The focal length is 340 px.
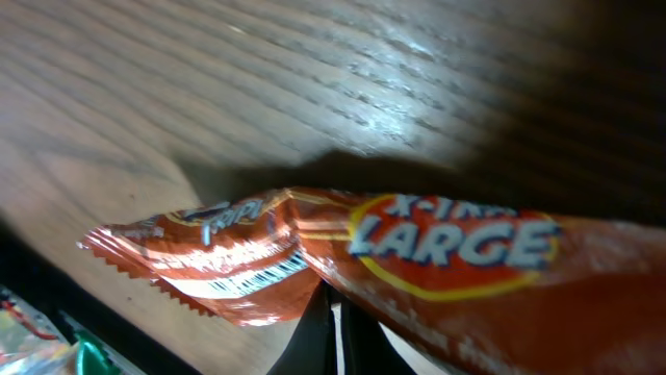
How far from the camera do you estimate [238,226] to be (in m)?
0.087

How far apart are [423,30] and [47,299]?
1.195 ft

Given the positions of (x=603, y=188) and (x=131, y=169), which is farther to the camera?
(x=131, y=169)

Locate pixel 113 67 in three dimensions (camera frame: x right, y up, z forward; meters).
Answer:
(-0.060, 0.033, 0.093)

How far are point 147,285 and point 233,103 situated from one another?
157 mm

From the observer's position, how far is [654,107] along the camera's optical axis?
0.144 feet

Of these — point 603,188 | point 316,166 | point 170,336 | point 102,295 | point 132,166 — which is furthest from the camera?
point 102,295

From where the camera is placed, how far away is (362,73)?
0.060 meters

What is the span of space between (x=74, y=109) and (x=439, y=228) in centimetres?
12.6

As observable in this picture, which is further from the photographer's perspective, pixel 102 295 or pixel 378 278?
pixel 102 295

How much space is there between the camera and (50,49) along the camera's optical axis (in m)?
0.102

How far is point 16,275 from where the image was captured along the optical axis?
30.0 cm

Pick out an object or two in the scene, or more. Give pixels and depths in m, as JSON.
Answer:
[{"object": "barcode", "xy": [256, 273], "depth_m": 0.090}]

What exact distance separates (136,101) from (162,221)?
0.036 m

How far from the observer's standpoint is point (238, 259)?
89mm

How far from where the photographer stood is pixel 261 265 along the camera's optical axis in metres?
0.087

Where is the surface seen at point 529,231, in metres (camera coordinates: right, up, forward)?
(0.033, -0.007, 0.055)

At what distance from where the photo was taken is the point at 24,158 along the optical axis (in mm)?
167
